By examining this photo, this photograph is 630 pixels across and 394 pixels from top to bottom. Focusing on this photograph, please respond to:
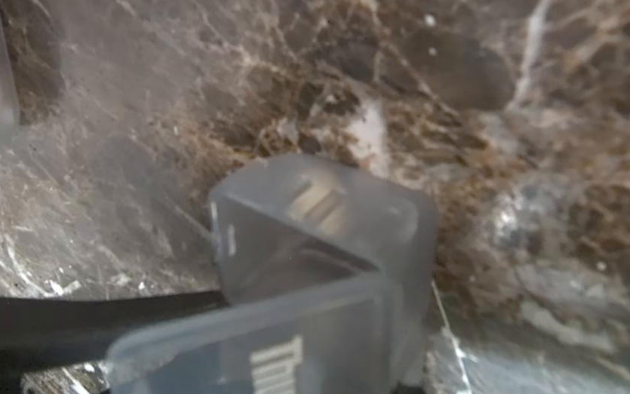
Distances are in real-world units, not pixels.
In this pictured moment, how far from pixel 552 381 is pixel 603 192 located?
4.0 centimetres

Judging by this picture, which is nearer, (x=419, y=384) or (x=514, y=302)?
(x=514, y=302)

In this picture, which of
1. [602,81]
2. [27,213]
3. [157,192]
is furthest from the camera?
[27,213]

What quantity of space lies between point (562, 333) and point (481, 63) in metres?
0.05

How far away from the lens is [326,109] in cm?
9.8

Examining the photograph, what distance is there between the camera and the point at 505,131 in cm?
7.8

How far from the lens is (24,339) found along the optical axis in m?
0.11

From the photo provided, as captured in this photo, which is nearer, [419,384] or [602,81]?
[602,81]

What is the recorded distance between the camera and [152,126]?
13.6 cm

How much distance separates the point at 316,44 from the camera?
3.64 inches

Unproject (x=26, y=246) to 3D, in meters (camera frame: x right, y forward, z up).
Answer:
(-0.119, 0.229, -0.017)

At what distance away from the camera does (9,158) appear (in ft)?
0.65

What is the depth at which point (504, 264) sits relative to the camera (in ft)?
0.30

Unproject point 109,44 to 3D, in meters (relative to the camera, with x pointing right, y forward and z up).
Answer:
(-0.051, 0.130, 0.037)

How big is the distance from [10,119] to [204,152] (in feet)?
0.28

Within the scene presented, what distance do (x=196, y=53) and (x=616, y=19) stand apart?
0.276ft

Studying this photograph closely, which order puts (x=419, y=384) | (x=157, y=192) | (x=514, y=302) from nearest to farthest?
(x=514, y=302)
(x=419, y=384)
(x=157, y=192)

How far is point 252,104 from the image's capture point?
11.0 cm

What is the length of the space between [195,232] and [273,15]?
0.07 metres

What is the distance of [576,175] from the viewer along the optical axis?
2.95 inches

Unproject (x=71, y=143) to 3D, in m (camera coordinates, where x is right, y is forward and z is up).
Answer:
(-0.075, 0.166, 0.017)

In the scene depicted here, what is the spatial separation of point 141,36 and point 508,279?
9.6 cm

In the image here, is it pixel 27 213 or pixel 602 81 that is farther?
pixel 27 213
